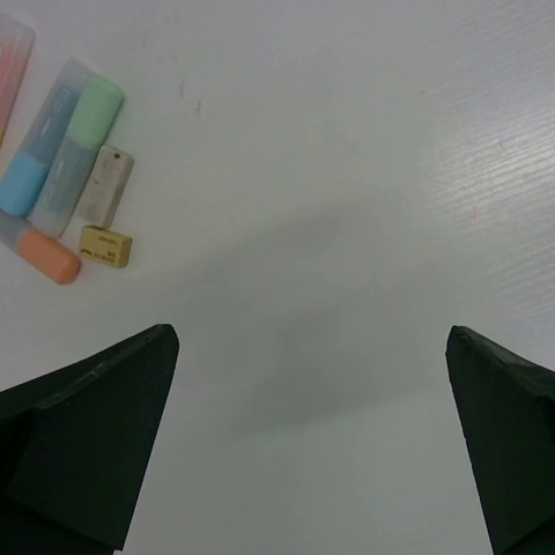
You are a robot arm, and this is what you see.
Swinging the camera left or right: which one points it more at the blue highlighter at column 21, row 184?
Left.

If I crop the image to keep only what lies right of the gripper, will the blue highlighter at column 21, row 184 still be in the crop?
No.

Would shifting the gripper to the left, as the camera sees it, shrink its sideways misalignment with the green highlighter at column 101, row 98?
Yes.

If you rotated this photo by 180 degrees, would the blue highlighter at column 21, row 184 be the higher of the two, compared with the green highlighter at column 101, row 98?
Yes.

